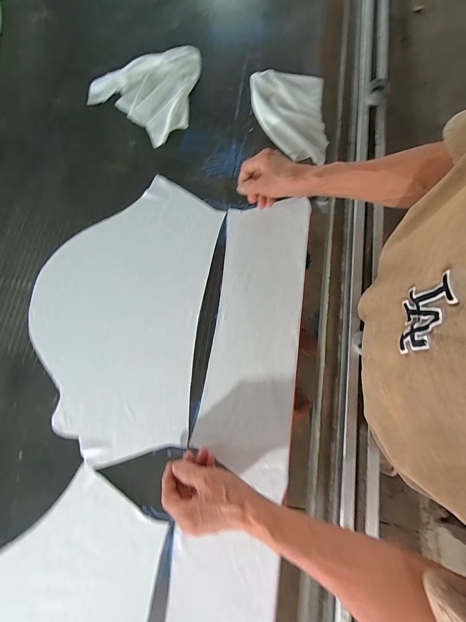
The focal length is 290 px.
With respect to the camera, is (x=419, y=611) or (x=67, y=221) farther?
(x=67, y=221)

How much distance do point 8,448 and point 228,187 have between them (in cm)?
56.0

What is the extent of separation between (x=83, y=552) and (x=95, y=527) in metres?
0.03

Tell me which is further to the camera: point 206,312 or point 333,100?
point 333,100

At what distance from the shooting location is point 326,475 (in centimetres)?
46.0

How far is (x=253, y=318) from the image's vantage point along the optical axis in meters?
0.49

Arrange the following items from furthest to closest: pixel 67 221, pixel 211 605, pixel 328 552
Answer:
pixel 67 221, pixel 211 605, pixel 328 552

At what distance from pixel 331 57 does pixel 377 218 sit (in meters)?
0.70

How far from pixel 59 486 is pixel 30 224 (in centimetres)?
42.7

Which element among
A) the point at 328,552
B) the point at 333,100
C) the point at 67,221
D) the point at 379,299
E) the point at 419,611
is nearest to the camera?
the point at 419,611

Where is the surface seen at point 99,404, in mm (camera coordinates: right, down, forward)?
(-211, 142, 457)

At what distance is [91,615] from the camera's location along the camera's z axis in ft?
1.38

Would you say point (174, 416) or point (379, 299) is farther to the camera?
point (174, 416)

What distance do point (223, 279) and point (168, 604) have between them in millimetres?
462

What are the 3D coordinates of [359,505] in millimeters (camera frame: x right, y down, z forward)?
(174, 268, 441)

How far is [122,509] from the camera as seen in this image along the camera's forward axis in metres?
0.44

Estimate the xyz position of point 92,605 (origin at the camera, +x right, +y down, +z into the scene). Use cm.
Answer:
(-19.2, 39.3, 42.2)

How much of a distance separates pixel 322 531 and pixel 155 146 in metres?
0.65

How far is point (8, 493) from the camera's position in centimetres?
43.5

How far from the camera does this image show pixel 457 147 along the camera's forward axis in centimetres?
32.6

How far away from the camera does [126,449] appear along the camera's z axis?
449mm

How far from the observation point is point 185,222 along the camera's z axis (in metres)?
0.53

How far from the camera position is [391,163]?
394 millimetres
